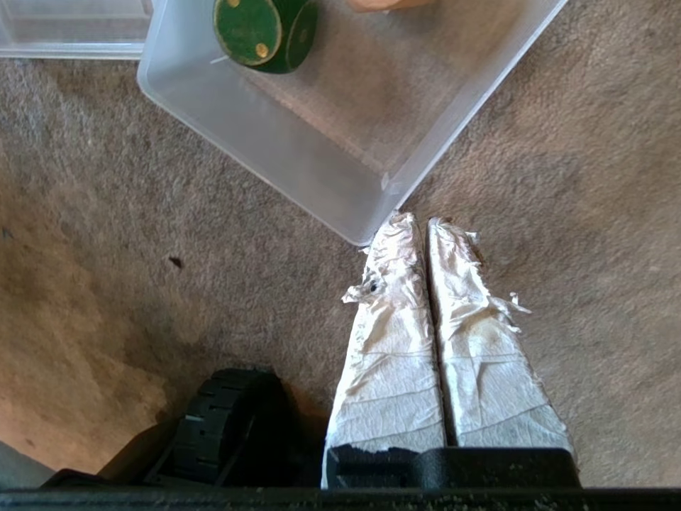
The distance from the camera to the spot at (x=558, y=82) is 286mm.
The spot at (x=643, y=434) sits 406mm from the camera.
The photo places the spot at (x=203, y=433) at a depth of 468mm.
